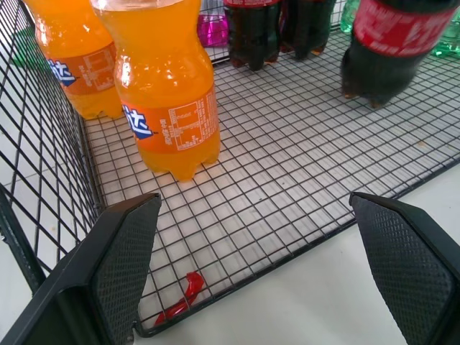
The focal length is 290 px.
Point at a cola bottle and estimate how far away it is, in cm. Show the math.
Position in the image: (395, 32)
Opposite edges: (352, 30), (424, 57)
Span in pixels = sqrt((424 - 352)**2 + (57 - 30)**2) = 77 px
Physical span ~ 6.0 cm
Distance from the camera = focal length * physical span / span in pixels = 290 * 6.0 / 77 = 22.6 cm
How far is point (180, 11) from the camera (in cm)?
14.6
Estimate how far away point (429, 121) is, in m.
0.245
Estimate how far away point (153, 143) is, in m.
0.188
